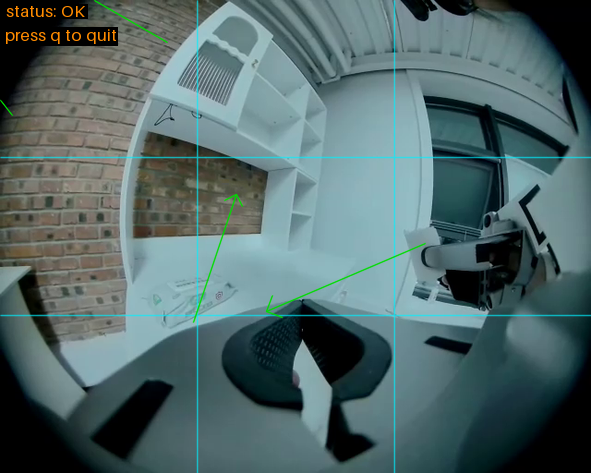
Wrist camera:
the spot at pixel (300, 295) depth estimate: 15.0in
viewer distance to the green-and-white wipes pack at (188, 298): 8.2in
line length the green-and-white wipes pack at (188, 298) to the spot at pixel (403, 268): 49.5in
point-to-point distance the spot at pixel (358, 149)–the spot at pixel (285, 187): 31.1in
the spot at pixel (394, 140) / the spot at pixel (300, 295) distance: 52.4in
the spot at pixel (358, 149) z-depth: 40.4in
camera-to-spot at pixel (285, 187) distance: 30.5in
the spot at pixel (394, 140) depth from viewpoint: 34.6in
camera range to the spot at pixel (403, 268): 36.3in
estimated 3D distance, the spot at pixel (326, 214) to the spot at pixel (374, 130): 34.1in
